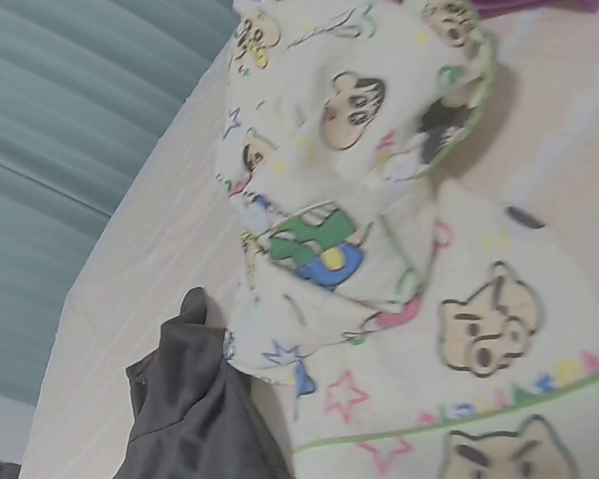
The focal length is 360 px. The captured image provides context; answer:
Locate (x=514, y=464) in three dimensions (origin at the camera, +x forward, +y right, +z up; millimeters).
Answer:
(108, 83, -75)

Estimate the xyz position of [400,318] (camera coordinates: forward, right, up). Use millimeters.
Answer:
(171, 49, -36)

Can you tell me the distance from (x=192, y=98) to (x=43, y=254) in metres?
1.125

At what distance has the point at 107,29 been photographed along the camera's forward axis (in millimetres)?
1149

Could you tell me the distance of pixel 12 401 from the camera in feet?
6.014

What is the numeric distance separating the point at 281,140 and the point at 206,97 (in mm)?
683

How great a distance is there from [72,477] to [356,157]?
21.43 inches

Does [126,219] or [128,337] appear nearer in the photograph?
[128,337]

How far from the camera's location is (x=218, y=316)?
30.4 centimetres

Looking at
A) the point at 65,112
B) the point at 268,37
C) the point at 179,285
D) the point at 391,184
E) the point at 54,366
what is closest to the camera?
the point at 391,184

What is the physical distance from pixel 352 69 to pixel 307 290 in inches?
5.00

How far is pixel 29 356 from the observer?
1710 mm

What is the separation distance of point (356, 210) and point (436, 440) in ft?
0.347

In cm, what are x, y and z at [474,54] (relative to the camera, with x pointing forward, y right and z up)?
(18.3, 9.5, 9.9)

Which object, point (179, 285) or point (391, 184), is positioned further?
point (179, 285)

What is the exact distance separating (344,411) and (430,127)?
14.8 centimetres

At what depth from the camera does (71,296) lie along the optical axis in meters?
1.174

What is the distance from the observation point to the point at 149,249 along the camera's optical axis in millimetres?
572

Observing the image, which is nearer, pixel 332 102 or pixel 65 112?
pixel 332 102

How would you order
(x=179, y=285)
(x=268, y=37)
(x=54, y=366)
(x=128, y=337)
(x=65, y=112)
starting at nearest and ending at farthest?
(x=268, y=37) < (x=179, y=285) < (x=128, y=337) < (x=54, y=366) < (x=65, y=112)

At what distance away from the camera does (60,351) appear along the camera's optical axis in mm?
864

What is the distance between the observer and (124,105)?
1.305 meters

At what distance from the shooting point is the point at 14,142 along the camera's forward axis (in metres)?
1.185
